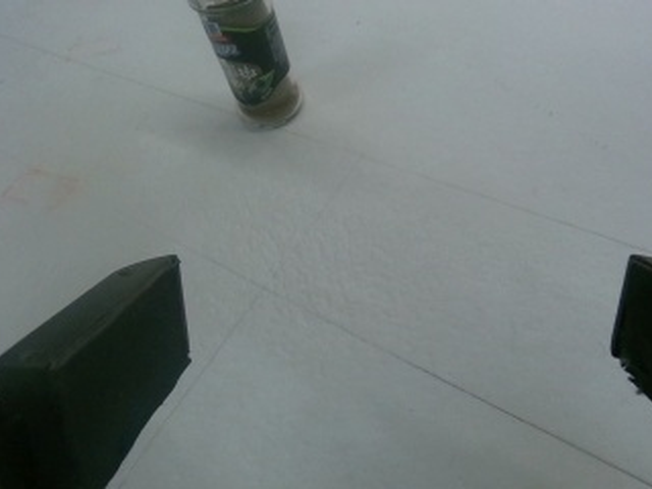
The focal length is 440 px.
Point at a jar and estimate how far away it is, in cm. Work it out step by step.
Location: (255, 62)
Opposite edges: (223, 69), (281, 40)
Span in the image = √((281 - 223)² + (69 - 40)²) = 65 px
True span ≈ 3.5 cm
Depth = focal length × true span / span in the image = 440 × 3.5 / 65 = 23.7 cm
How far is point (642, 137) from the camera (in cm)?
22.7
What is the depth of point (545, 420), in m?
0.162
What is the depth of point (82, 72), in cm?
33.3
